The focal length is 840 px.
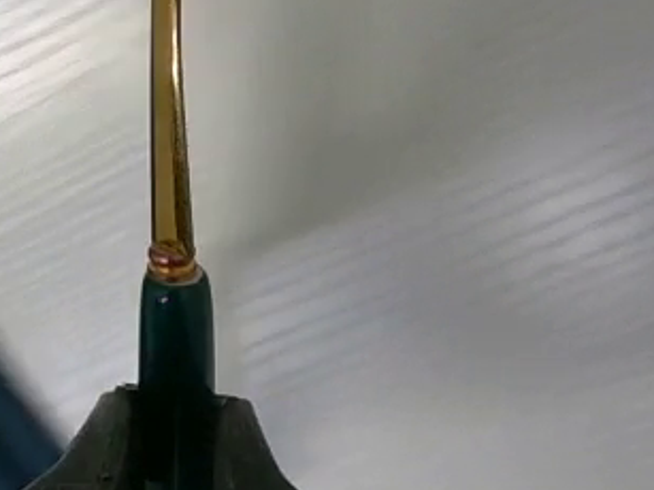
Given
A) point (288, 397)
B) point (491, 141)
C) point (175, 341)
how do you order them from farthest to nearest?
point (288, 397) → point (491, 141) → point (175, 341)

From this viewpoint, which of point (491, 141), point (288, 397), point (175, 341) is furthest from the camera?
point (288, 397)

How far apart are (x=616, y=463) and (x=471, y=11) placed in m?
0.107

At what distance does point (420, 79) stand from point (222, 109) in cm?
3.6

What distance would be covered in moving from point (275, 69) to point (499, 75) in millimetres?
40

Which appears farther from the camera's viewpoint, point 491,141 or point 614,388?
point 614,388

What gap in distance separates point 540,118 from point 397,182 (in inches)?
1.10

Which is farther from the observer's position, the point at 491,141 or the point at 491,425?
the point at 491,425

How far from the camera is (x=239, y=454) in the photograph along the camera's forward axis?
0.363 ft

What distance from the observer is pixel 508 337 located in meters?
0.181

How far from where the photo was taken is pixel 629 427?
191 mm

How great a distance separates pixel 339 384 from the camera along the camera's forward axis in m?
0.183

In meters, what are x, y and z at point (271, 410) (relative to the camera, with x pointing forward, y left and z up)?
(0.185, 0.013, -0.037)

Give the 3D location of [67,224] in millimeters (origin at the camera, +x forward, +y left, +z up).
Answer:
(165, 53, 4)

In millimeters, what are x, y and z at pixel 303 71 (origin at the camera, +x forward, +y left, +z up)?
(155, 5, 31)

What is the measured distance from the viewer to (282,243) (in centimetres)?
16.9

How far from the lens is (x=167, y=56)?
0.374 ft

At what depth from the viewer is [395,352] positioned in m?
0.181

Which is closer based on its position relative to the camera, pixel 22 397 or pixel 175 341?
pixel 175 341

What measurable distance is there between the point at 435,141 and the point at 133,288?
6.7cm

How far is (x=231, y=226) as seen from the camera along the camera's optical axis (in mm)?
167

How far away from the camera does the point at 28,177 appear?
16.0 cm

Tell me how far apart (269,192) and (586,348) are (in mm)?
75
